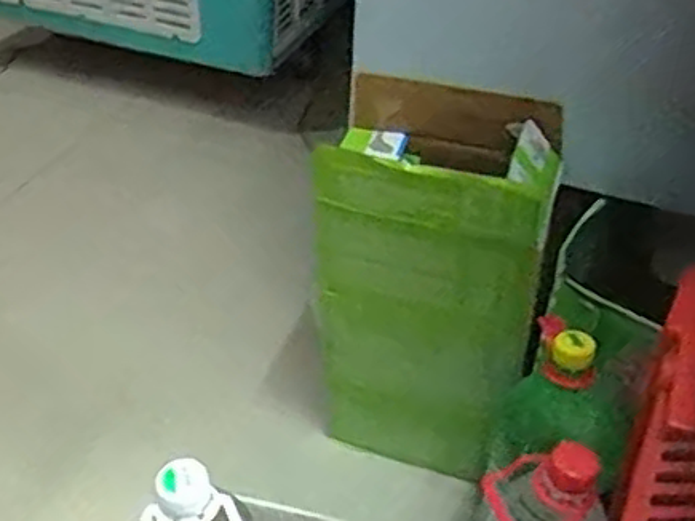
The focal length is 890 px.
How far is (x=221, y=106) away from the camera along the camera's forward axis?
1388 mm

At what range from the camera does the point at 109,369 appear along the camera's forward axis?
1307mm

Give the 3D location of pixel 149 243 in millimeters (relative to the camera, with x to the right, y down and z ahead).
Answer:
(-314, -27, 1405)

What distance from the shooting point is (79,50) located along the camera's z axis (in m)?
1.445

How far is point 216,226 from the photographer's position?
4.489 ft

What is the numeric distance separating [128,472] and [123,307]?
1.715ft

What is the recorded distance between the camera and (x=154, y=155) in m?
1.430

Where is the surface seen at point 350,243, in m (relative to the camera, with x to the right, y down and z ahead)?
(0.003, -0.014, 0.768)

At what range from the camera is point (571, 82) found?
708mm

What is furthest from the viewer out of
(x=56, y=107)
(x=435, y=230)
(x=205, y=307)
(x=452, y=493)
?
(x=56, y=107)

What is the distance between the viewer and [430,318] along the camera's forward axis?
797 mm

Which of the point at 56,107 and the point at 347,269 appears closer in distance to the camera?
the point at 347,269

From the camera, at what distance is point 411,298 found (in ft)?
2.589

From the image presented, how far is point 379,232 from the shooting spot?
74.9cm

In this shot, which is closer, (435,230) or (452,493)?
(435,230)

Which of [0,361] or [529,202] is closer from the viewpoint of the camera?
[529,202]

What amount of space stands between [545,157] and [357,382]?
292 millimetres

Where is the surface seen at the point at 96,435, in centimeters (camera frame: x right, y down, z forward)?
(-26.1, 18.2, 92.3)

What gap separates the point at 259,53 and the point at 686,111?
772 mm

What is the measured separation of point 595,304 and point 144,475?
0.467m

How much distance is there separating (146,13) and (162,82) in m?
0.127

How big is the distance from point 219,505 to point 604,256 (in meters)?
0.448

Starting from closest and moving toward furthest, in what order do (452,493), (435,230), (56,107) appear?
1. (435,230)
2. (452,493)
3. (56,107)
